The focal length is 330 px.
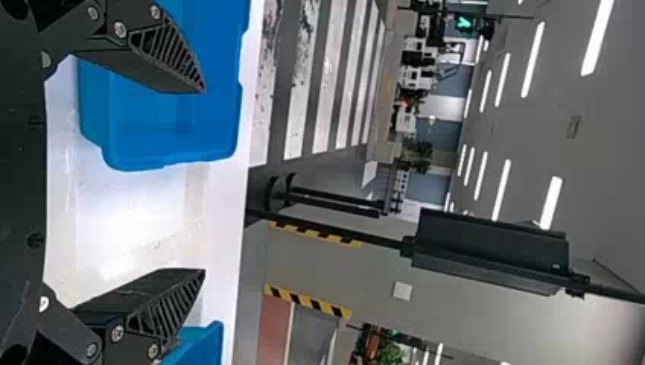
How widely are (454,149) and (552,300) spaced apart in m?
10.721

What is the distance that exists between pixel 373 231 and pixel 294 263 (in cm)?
71.6

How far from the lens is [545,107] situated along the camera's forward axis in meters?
4.721

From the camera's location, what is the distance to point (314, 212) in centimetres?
299.2

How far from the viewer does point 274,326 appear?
11.234 feet

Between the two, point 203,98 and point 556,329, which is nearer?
point 203,98

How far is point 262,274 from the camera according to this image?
2832 millimetres

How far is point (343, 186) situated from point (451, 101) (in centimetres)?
847.2

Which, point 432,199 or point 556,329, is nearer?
point 556,329

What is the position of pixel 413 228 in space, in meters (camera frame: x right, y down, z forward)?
(0.799, 0.424, 2.922)

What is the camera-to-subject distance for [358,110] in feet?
17.530

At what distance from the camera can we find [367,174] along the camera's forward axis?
7.499 m

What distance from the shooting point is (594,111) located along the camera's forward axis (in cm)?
330.8

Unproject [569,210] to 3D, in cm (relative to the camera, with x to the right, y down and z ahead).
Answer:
(257.9, 30.8, 340.8)

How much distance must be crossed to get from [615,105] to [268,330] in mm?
3881

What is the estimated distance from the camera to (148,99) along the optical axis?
17.89 inches

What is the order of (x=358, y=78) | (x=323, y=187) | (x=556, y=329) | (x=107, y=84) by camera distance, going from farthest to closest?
(x=358, y=78), (x=323, y=187), (x=556, y=329), (x=107, y=84)

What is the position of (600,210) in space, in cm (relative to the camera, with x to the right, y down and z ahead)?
(243.8, 25.9, 286.6)

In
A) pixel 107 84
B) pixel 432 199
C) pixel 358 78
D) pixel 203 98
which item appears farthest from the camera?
pixel 432 199

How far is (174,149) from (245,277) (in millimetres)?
2291

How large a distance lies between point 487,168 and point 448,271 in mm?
6484

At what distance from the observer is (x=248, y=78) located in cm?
67.3

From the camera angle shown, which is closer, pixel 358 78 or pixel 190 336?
pixel 190 336
